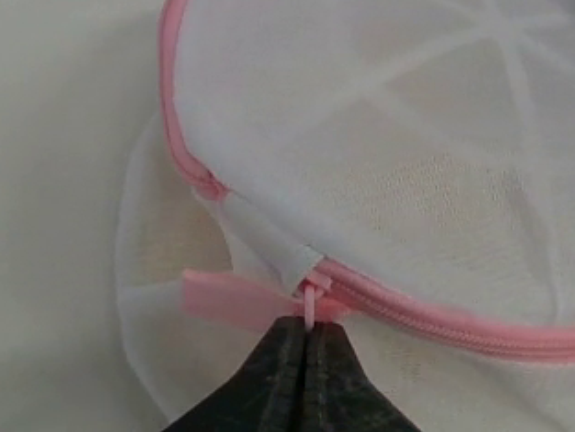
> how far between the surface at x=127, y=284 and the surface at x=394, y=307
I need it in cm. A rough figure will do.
11
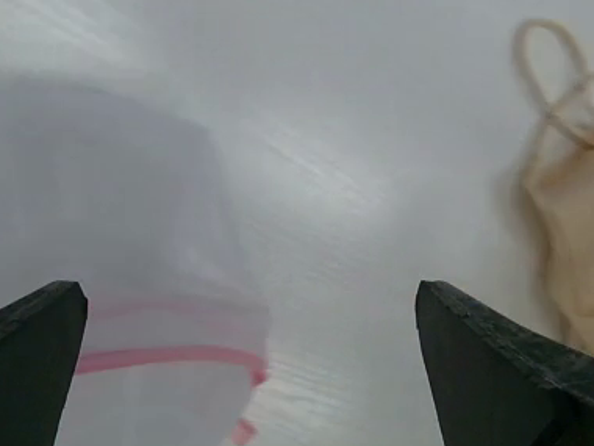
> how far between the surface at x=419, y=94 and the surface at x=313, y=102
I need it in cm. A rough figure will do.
6
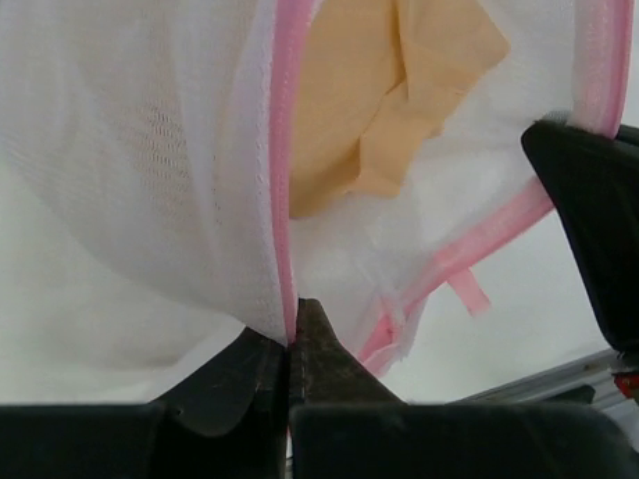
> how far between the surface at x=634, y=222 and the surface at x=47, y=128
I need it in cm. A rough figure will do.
21
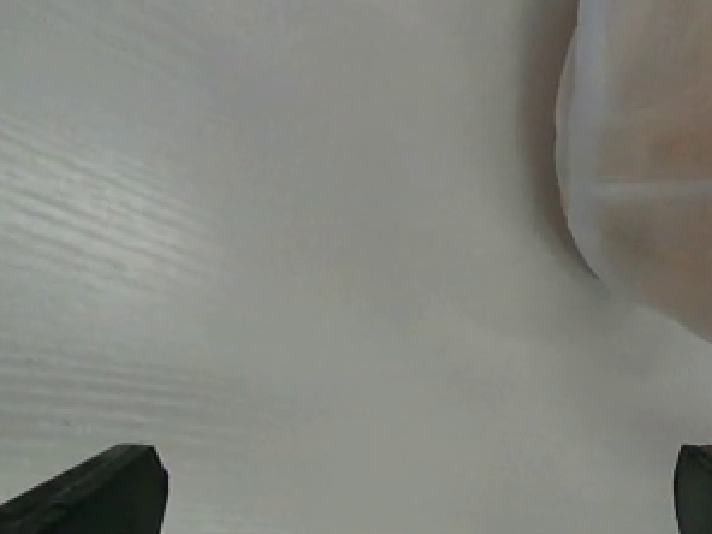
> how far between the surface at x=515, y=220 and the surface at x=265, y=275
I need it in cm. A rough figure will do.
11
